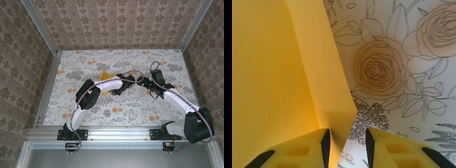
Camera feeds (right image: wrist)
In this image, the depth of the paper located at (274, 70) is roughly 10.6 centimeters.
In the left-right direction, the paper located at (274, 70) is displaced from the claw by 5.8 centimeters to the left.
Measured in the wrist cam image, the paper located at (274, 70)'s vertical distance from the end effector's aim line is 3.5 centimeters up.
